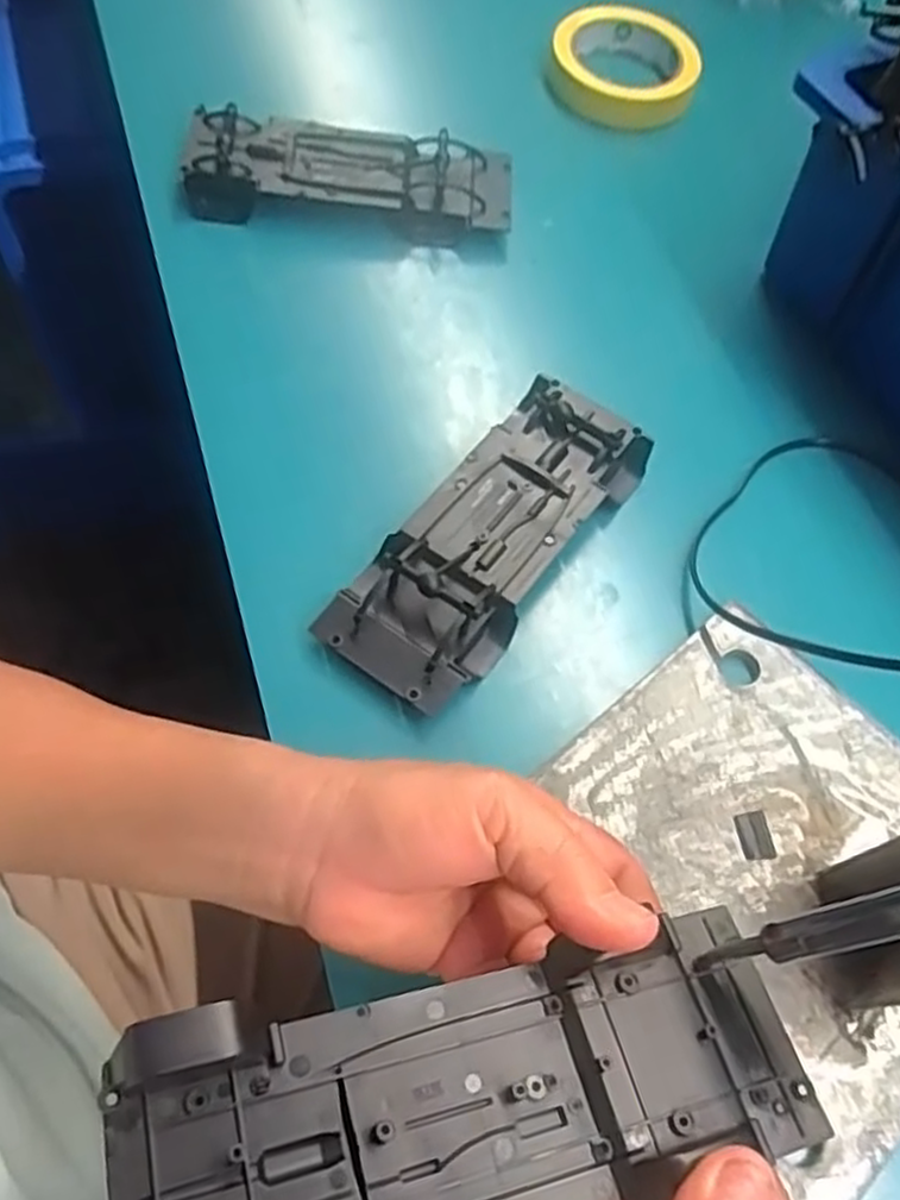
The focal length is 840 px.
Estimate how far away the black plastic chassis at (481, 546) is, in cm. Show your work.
Edge pixels: (609, 409), (369, 680)
Real span ~ 17.5 cm
Span in the image = sqrt((609 - 369)**2 + (680 - 409)**2) = 362 px
Depth = focal length * real span / span in the image = 840 * 17.5 / 362 = 40.6 cm
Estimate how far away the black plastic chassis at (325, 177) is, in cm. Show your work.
Edge pixels: (181, 160), (511, 191)
Real span ~ 19.8 cm
Span in the image = sqrt((511 - 181)**2 + (191 - 160)**2) = 331 px
Depth = focal length * real span / span in the image = 840 * 19.8 / 331 = 50.2 cm
